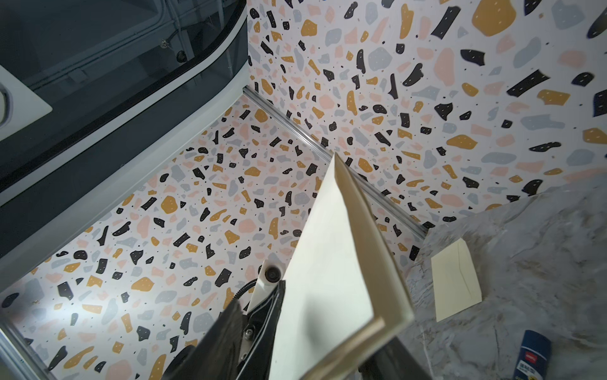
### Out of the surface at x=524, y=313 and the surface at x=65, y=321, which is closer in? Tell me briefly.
Pretty sure it's the surface at x=524, y=313.

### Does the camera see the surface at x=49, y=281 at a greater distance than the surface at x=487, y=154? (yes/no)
Yes.

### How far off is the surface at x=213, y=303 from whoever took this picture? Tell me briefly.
Somewhere near 27.1 in.

